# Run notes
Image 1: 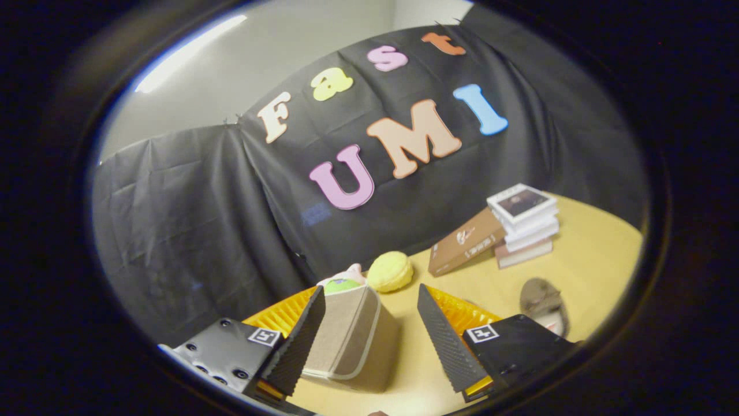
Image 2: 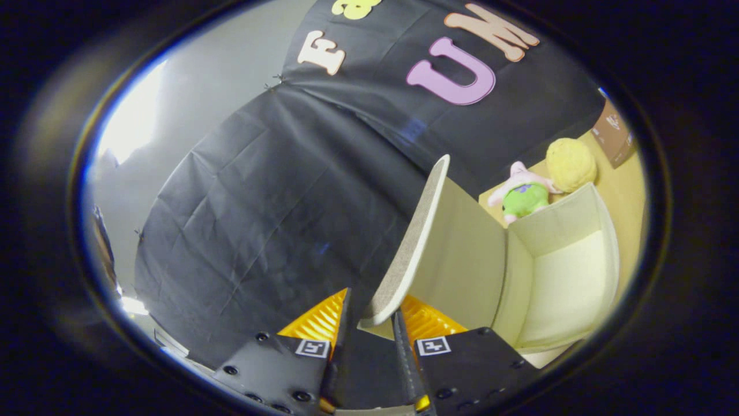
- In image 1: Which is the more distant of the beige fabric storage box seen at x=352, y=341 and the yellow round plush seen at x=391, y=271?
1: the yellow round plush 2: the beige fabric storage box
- 1: the yellow round plush
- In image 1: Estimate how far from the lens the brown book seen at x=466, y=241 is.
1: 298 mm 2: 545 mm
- 2: 545 mm
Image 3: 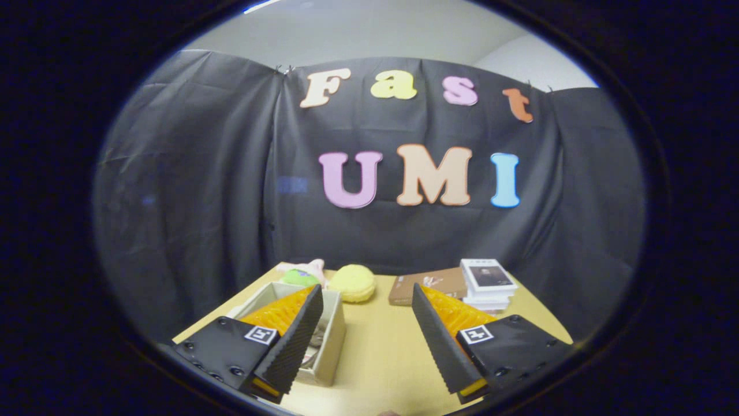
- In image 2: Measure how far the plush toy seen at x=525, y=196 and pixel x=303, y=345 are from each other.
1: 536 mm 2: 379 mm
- 1: 536 mm
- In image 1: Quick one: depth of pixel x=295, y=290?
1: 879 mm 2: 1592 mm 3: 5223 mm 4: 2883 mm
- 1: 879 mm
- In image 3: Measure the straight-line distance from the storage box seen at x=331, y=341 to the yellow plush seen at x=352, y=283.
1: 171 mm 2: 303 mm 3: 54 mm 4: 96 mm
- 2: 303 mm
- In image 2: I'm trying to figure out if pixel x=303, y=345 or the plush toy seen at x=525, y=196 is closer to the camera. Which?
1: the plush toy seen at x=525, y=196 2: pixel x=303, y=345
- 2: pixel x=303, y=345
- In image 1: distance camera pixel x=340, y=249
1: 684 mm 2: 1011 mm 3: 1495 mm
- 2: 1011 mm
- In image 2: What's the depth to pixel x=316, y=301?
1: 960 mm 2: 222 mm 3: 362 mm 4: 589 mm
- 4: 589 mm
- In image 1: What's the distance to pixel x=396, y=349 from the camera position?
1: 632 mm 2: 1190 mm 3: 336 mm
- 3: 336 mm
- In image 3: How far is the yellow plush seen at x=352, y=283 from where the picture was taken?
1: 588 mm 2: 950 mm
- 1: 588 mm
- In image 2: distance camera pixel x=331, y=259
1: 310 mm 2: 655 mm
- 2: 655 mm
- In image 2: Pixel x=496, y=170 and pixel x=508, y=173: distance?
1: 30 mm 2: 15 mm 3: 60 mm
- 3: 60 mm
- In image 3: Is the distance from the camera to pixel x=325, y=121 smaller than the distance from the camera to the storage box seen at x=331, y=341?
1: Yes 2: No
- 2: No
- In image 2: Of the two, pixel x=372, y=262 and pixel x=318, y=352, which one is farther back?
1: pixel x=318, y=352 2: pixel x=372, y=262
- 2: pixel x=372, y=262
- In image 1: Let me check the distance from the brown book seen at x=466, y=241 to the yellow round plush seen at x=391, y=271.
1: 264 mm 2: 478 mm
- 1: 264 mm
